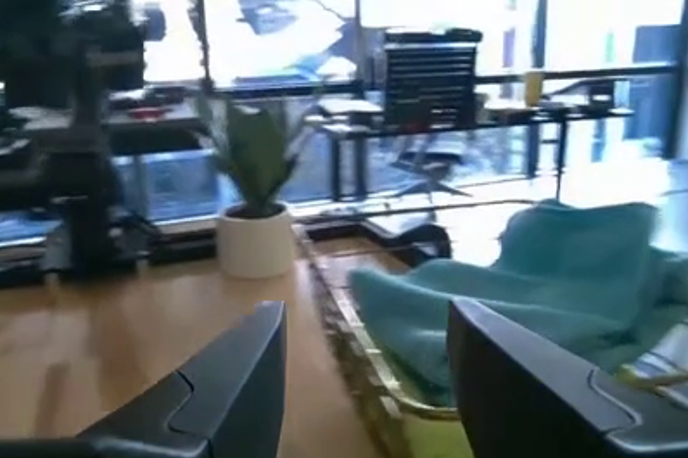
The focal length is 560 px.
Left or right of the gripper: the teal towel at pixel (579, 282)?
Right
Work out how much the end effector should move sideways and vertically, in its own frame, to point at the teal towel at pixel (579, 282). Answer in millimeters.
161 millimeters right; 108 millimeters down
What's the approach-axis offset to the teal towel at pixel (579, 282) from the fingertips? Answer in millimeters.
About 236 millimeters
